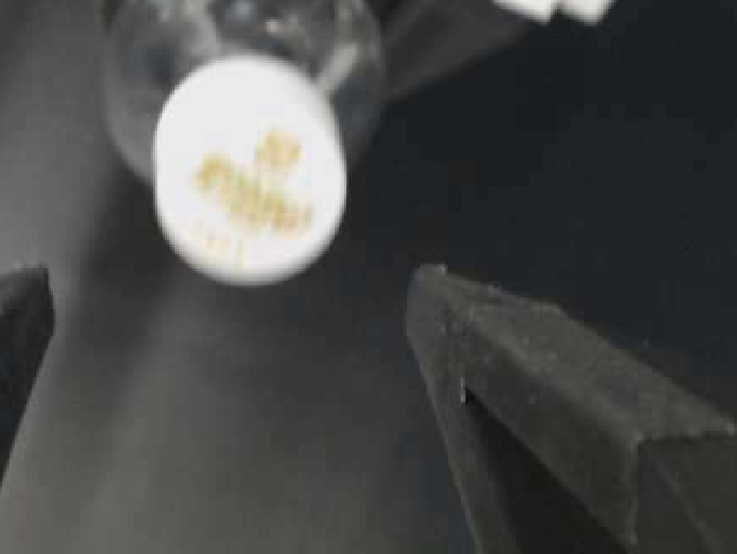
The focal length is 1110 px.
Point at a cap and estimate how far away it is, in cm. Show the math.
Location: (247, 169)
Endpoints: (154, 168), (344, 168)
Span in pixels = 344 - 154 = 190 px
True span ≈ 3.1 cm
Distance from the camera = focal length · true span / span in pixels = 1110 · 3.1 / 190 = 18.1 cm
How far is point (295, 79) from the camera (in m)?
0.187
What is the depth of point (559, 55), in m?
0.380
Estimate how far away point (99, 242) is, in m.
0.403
